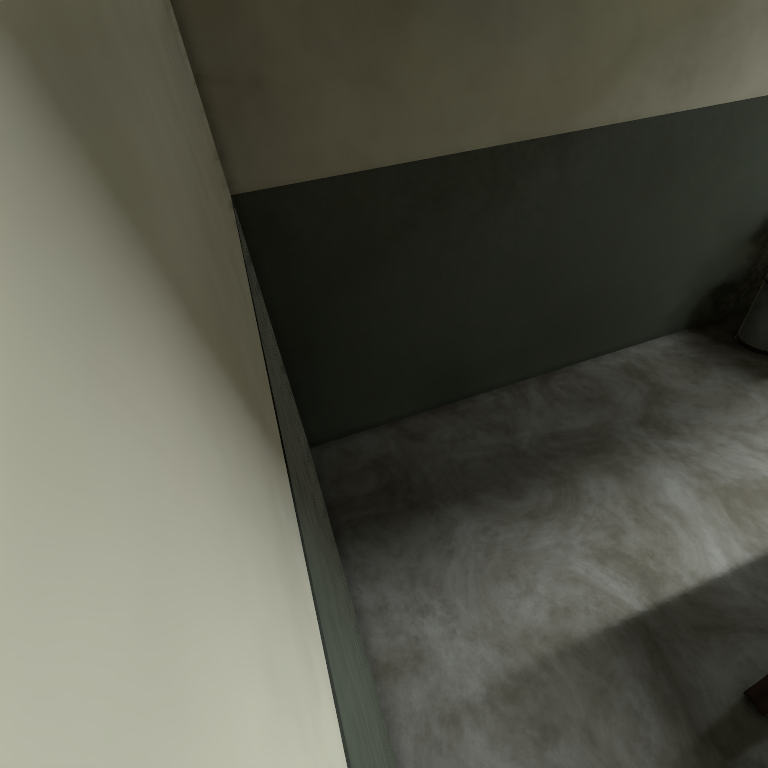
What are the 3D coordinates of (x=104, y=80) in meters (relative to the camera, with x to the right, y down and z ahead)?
(-0.088, -0.096, 0.132)

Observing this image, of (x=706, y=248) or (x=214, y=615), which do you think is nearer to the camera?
(x=214, y=615)

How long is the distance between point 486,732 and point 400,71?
5.951 ft

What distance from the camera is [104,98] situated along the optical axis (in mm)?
125

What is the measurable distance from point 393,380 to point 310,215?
2.578 feet

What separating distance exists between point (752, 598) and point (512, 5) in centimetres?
188.3

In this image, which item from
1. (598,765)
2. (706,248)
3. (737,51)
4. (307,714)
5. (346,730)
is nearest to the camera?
(307,714)

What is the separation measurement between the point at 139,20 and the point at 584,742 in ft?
4.96

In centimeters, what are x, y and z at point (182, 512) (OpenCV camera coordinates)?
(-4.3, 2.7, 8.9)

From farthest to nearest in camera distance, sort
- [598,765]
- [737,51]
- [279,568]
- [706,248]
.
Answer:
[706,248]
[737,51]
[598,765]
[279,568]

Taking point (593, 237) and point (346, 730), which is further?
point (593, 237)

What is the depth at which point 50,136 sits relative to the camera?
0.08 meters

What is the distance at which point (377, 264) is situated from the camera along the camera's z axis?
59.67 inches

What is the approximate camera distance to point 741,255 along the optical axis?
7.031 ft

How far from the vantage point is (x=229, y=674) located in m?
0.09

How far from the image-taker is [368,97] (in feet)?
3.98

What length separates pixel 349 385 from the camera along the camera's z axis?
5.872 ft

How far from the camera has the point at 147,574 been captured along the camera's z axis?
0.07 metres

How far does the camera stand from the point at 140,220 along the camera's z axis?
125 mm

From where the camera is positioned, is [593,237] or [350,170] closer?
[350,170]

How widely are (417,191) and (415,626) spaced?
1405 millimetres

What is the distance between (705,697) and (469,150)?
171.4cm

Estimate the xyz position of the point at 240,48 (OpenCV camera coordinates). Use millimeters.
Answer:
(-365, -854, 1061)
